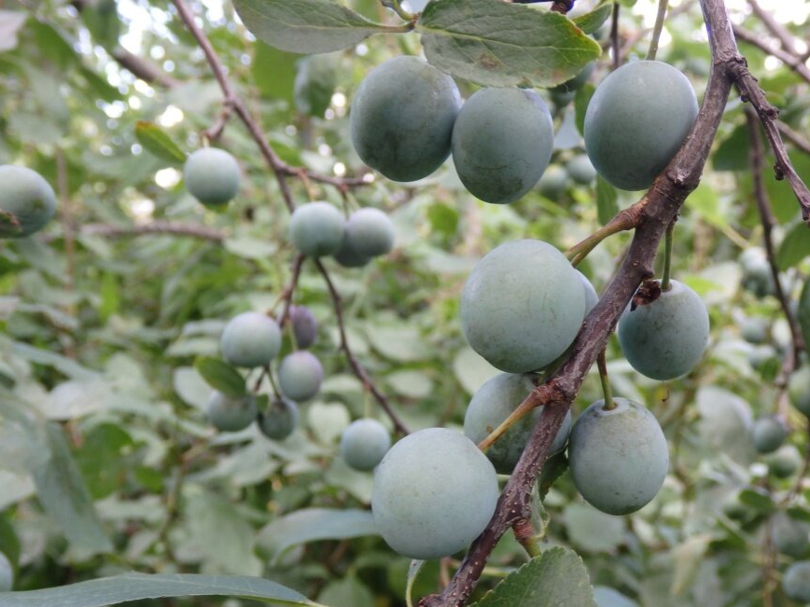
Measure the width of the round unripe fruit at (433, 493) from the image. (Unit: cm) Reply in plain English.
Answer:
About 2.1 cm across.
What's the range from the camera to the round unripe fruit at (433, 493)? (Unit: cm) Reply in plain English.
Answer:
The camera is 16.2 cm from the round unripe fruit at (433, 493).
